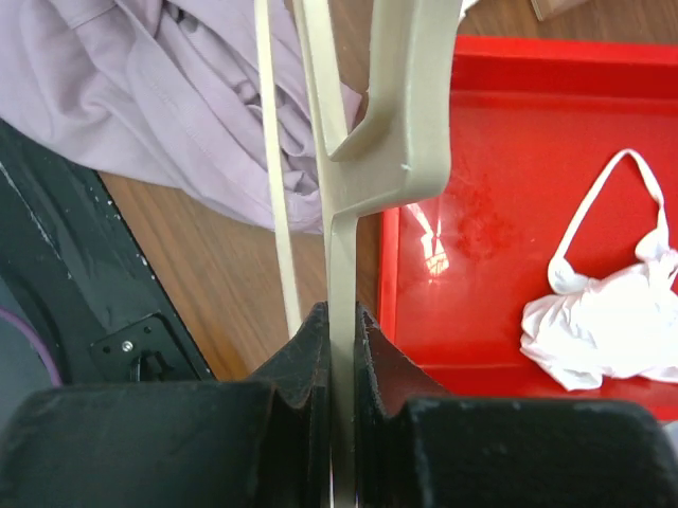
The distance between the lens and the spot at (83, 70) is 31.3cm.
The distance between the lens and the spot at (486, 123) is 36.3cm.
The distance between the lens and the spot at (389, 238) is 29.8cm.
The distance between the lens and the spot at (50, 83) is 29.9cm.
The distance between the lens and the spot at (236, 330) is 37.9cm.
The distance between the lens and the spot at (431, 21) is 6.3cm.
